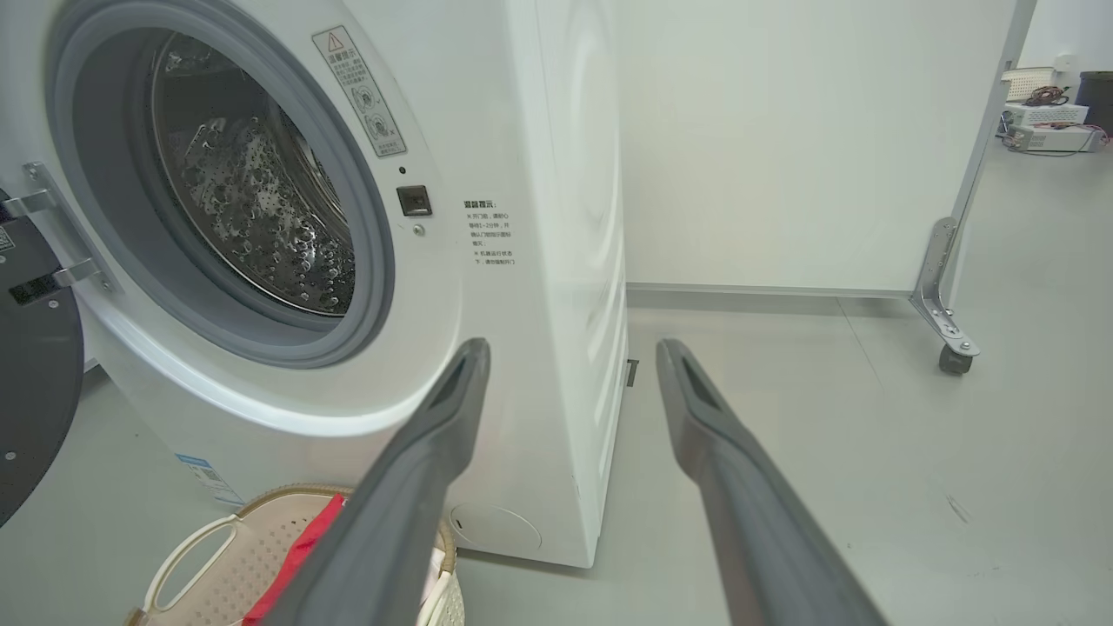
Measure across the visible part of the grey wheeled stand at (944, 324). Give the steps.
Real span ~ 24.3 cm
Endpoints: (930, 239), (953, 374)
Span in the image = sqrt((953 - 930)**2 + (374 - 239)**2) = 137 px
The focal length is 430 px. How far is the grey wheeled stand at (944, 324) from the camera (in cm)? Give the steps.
Distance from the camera = focal length * real span / span in the image = 430 * 24.3 / 137 = 76.3 cm
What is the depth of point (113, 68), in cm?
32.7
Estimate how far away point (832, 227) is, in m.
0.79
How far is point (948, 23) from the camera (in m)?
0.58
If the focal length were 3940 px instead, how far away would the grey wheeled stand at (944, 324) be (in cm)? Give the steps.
Distance from the camera = focal length * real span / span in the image = 3940 * 24.3 / 137 = 698.8 cm
